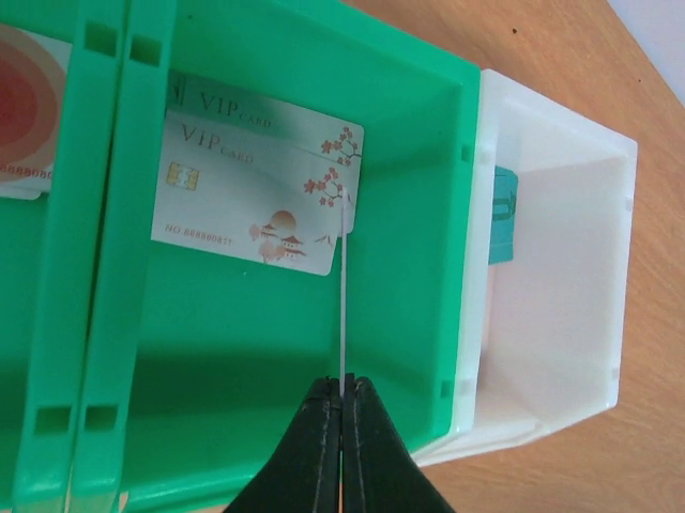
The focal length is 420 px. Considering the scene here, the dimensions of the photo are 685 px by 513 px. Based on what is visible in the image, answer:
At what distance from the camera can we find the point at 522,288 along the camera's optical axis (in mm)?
260

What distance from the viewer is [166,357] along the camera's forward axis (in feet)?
0.577

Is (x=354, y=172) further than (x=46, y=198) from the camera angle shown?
Yes

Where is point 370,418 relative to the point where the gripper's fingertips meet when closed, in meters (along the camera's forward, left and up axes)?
(-0.023, -0.005, 0.005)

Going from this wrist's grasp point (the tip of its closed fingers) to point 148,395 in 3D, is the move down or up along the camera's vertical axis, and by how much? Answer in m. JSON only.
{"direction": "down", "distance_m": 0.025}

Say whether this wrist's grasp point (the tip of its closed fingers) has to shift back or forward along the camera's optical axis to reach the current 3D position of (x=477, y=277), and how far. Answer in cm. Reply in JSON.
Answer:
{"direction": "forward", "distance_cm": 6.5}

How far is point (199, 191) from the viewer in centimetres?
17.0

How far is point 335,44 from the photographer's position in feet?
0.451

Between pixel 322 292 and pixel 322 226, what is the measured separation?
35mm

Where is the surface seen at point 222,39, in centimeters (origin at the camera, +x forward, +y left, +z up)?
(13.9, 3.9, 7.2)

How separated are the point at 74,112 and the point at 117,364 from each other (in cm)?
5.9

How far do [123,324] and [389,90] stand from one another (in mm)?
127

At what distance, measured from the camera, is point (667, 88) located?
0.401m

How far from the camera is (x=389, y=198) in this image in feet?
0.615

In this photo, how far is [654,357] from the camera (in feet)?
1.316

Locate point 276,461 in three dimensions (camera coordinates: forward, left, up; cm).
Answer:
(6.0, 0.9, -3.0)

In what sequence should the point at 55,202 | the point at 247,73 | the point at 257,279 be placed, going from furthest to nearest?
1. the point at 257,279
2. the point at 247,73
3. the point at 55,202

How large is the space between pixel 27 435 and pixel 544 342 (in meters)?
0.244

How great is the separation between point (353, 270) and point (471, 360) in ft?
0.233

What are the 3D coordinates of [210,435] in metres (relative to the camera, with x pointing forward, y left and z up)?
(0.169, 0.052, -0.074)

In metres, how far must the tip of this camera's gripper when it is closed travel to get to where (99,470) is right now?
0.060

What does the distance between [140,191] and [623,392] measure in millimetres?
431

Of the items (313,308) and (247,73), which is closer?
(247,73)

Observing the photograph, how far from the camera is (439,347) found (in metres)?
0.154

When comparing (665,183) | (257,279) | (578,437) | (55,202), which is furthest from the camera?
(665,183)

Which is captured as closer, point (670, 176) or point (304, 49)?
point (304, 49)

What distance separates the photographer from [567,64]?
320 millimetres
